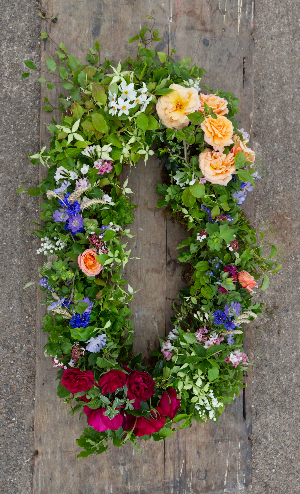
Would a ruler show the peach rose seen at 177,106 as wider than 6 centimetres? Yes
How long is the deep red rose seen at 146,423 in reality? Maybe 8.3 centimetres.
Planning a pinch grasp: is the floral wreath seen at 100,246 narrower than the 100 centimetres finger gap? Yes
